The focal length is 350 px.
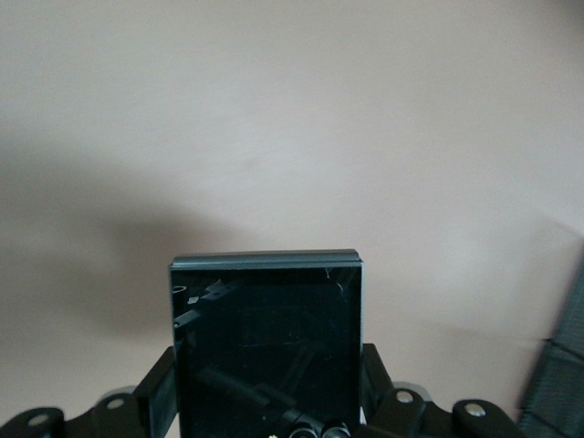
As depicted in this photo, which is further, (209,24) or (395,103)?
(395,103)

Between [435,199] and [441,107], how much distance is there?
3.25 inches

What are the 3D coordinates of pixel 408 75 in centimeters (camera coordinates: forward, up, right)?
(29.7, 12.5, 9.6)

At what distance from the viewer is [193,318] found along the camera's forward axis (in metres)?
0.13

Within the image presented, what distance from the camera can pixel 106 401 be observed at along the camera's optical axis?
0.357ft

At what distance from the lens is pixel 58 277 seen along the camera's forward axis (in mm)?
228

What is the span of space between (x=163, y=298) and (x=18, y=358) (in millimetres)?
95

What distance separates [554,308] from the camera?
41.4cm

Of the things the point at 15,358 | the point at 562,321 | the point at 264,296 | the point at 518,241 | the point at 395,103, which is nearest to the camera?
the point at 264,296

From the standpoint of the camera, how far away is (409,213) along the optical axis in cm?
31.8

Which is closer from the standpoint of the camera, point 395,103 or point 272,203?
point 272,203

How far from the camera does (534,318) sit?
403 millimetres

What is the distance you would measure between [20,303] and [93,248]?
5.4cm

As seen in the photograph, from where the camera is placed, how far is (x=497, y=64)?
0.33 m

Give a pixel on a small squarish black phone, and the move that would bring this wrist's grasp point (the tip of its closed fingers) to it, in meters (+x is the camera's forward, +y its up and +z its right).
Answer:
(265, 338), offset (-0.031, 0.018, -0.001)

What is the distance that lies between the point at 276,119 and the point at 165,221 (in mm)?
109

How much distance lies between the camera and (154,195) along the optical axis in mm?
241

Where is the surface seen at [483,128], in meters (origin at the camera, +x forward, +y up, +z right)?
(0.334, 0.090, 0.179)
